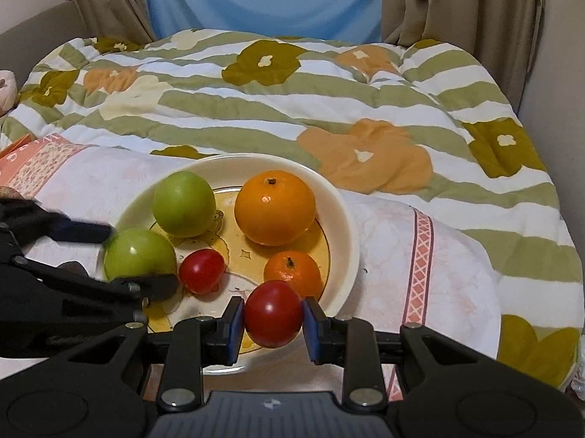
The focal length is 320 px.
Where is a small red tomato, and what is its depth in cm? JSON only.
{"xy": [202, 270], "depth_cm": 22.1}
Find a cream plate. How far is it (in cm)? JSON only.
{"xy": [346, 231], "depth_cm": 23.1}
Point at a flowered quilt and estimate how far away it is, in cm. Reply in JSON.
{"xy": [266, 102], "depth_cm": 75.0}
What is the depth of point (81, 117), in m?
0.88
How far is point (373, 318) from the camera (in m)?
0.22
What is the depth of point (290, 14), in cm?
118.8
